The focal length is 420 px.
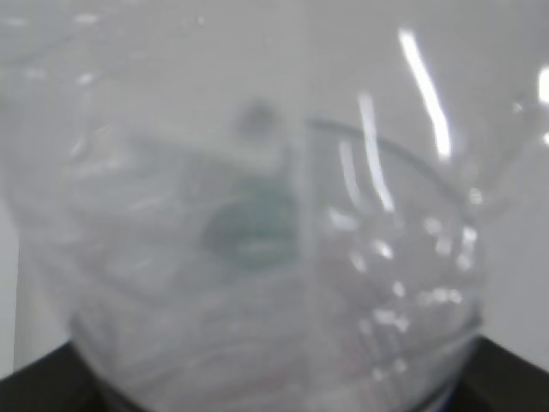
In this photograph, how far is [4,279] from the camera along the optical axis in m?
0.383

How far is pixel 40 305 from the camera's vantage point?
1.386ft

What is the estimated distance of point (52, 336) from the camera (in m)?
0.418

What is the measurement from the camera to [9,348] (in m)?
0.379

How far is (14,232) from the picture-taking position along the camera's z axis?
1.322 ft

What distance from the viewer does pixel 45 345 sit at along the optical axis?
414mm
